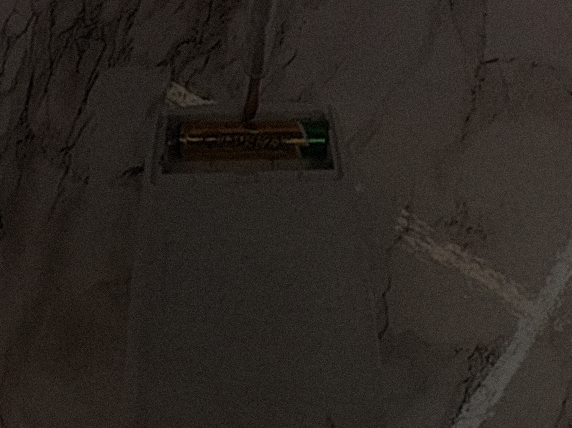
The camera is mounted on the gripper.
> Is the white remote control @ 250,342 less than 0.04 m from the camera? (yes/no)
No
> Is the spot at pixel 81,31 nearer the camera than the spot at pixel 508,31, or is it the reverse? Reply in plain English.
Of the spot at pixel 81,31 and the spot at pixel 508,31, the camera is closer to the spot at pixel 508,31.
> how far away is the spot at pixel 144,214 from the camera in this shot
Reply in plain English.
The depth of the spot at pixel 144,214 is 0.108 m.
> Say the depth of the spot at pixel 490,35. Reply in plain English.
The spot at pixel 490,35 is at a depth of 0.143 m.
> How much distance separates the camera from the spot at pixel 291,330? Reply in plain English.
The distance from the camera to the spot at pixel 291,330 is 0.097 m.
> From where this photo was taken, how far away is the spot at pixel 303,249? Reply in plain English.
The estimated depth of the spot at pixel 303,249 from the camera is 0.107 m.
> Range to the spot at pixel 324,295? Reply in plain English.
Along the camera's viewing axis, the spot at pixel 324,295 is 0.101 m out.
